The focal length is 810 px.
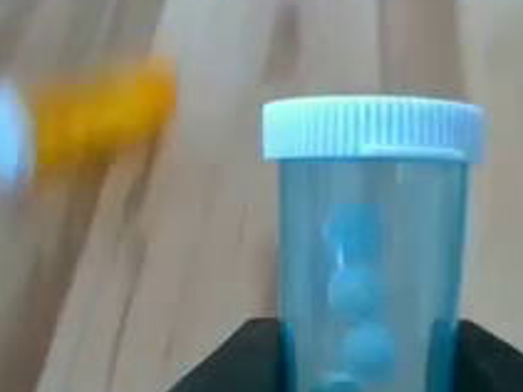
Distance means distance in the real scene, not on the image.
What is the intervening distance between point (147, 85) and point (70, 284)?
0.074 metres

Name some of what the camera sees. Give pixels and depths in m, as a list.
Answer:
- light-blue medicine bottle (365, 239): 0.088 m

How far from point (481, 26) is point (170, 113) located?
182mm

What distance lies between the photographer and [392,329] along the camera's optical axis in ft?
0.290

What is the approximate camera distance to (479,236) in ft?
0.968

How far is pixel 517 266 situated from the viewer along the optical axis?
28.9cm

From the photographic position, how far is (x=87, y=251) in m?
0.247

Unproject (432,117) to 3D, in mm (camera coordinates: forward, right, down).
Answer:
(87, 19, -8)

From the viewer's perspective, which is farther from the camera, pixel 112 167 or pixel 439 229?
pixel 112 167

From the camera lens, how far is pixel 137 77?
274 millimetres

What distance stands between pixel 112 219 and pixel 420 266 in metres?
0.180

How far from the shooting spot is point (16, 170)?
0.813 feet

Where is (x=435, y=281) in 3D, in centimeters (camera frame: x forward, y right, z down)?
(9.0, 2.0, 1.0)

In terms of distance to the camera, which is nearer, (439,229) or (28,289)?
(439,229)

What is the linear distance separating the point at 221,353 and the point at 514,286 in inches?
8.43

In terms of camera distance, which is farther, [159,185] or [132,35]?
[132,35]

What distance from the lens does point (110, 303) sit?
237mm

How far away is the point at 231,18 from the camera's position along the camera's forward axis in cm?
33.7
